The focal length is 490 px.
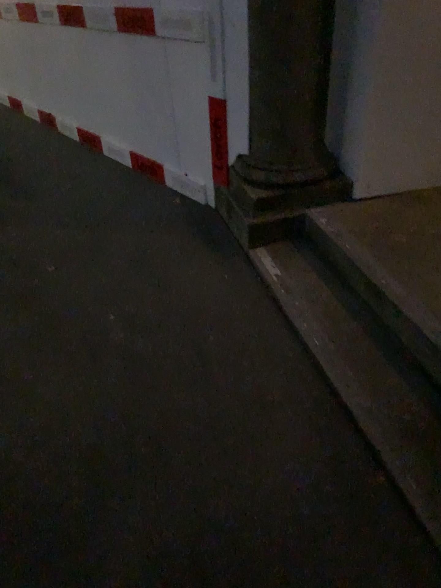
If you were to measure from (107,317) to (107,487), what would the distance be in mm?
922

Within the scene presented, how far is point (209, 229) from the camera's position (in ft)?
9.66

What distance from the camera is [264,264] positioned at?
251cm

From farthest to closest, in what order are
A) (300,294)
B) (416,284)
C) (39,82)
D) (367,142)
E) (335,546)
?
(39,82) → (367,142) → (300,294) → (416,284) → (335,546)

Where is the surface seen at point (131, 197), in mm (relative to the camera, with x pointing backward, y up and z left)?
(-3473, 643, 633)

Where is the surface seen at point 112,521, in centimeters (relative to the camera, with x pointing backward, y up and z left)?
(-146, -70, 32)

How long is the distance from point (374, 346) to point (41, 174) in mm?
3154

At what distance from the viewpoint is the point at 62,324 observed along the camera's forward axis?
90.5 inches

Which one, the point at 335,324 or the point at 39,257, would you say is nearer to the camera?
the point at 335,324

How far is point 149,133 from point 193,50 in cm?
90

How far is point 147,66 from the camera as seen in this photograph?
3.21 m

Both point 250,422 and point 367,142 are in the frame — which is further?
point 367,142

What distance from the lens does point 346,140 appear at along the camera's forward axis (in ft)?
8.73

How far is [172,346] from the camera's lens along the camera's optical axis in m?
2.10

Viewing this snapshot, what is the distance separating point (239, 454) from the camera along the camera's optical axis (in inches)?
64.1

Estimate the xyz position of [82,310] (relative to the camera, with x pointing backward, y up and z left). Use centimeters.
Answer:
(-238, -11, 67)

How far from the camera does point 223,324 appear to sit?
2.20 metres

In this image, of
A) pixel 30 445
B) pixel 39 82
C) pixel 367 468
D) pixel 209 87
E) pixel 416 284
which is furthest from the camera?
pixel 39 82

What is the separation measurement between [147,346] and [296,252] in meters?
0.96

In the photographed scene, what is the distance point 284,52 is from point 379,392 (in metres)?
1.60

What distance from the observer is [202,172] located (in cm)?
316

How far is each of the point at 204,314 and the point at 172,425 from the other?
65 centimetres

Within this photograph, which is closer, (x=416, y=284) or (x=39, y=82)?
(x=416, y=284)
